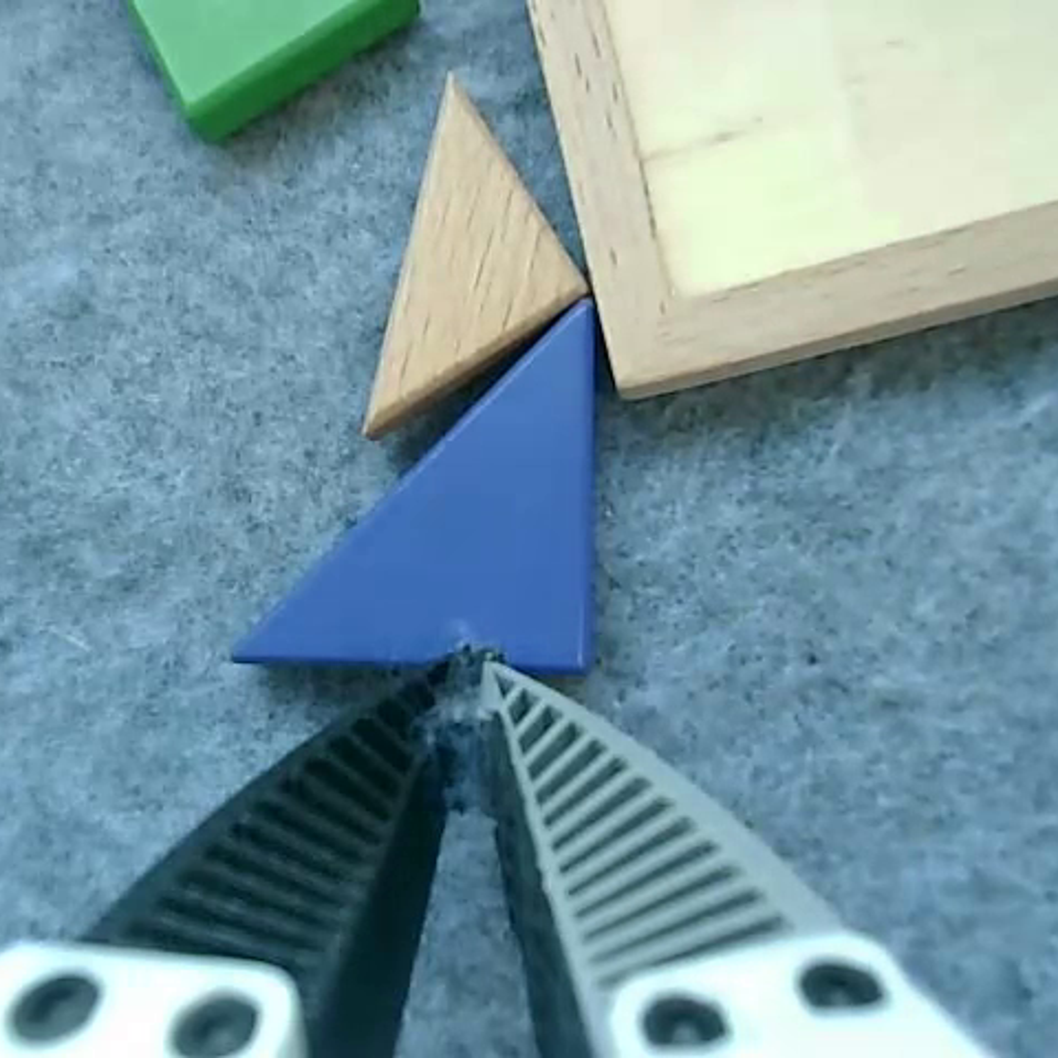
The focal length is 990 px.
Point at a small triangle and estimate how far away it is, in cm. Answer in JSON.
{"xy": [468, 267], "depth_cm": 12.5}
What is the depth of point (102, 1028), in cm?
6.8
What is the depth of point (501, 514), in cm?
12.2
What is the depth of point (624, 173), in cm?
12.3
